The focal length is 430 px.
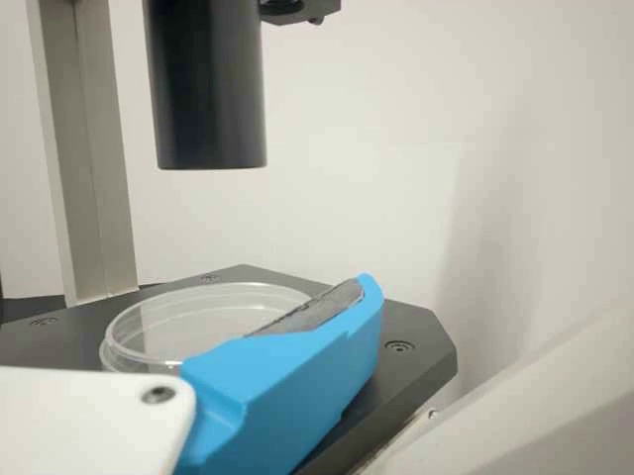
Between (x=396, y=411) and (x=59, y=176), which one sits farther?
(x=59, y=176)

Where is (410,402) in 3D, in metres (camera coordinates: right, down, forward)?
(0.033, 0.056, 0.149)

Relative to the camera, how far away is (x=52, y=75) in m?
0.24

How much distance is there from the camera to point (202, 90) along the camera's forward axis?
157 mm

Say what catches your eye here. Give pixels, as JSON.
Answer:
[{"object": "dish", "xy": [167, 323]}]

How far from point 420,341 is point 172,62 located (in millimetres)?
143

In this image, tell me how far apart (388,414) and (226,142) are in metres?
0.11

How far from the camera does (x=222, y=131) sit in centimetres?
16.1

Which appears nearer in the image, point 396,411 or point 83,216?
point 396,411

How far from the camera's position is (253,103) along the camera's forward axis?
16.8 centimetres

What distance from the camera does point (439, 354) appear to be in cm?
16.5

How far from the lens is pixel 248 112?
16.6 cm

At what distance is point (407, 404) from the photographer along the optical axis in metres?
0.15

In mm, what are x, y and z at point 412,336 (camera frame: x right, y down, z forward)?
(42, 41, 181)

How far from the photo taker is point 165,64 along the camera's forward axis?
0.16 metres

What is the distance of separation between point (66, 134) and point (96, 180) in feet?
0.10

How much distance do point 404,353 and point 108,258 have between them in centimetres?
19.3
